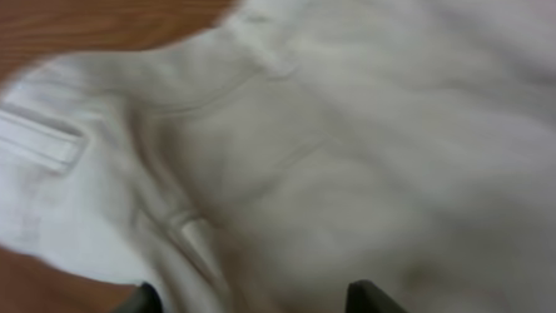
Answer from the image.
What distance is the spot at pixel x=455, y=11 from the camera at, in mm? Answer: 190 mm
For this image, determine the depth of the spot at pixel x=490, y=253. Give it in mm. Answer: 164 mm
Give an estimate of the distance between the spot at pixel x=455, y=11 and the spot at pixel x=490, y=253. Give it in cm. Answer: 10.9 cm
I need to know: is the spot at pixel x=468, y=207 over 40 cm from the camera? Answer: No
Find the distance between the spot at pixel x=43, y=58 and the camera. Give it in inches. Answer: 12.8 in
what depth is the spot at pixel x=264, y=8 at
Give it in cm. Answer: 23.3 cm
